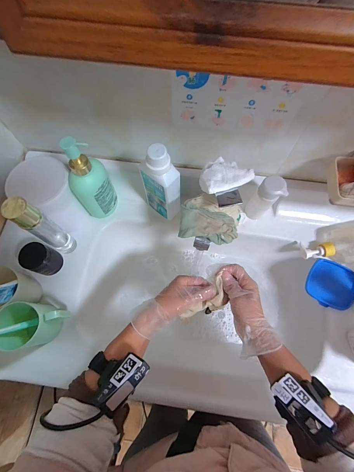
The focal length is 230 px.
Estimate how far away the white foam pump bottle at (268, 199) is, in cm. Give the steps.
Edge pixels: (244, 213), (284, 180)
Actual span ≈ 11.1 cm
Apparent span = √((284 − 244)² + (213 − 180)²) = 52 px
Depth = focal length × actual span / apparent span = 230 × 11.1 / 52 = 49.1 cm
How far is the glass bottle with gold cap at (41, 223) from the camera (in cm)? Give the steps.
Edge pixels: (3, 201), (75, 248)
Actual span ≈ 16.2 cm
Apparent span = √((75 − 3)² + (248 − 201)²) = 86 px
Depth = focal length × actual span / apparent span = 230 × 16.2 / 86 = 43.3 cm
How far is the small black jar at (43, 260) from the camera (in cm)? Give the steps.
Edge pixels: (19, 251), (62, 266)
Actual span ≈ 9.7 cm
Apparent span = √((62 − 19)² + (266 − 251)²) = 46 px
Depth = focal length × actual span / apparent span = 230 × 9.7 / 46 = 48.5 cm
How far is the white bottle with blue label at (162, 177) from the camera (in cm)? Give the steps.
Edge pixels: (152, 144), (171, 219)
Actual span ≈ 15.4 cm
Apparent span = √((171 − 152)² + (219 − 144)²) = 77 px
Depth = focal length × actual span / apparent span = 230 × 15.4 / 77 = 46.0 cm
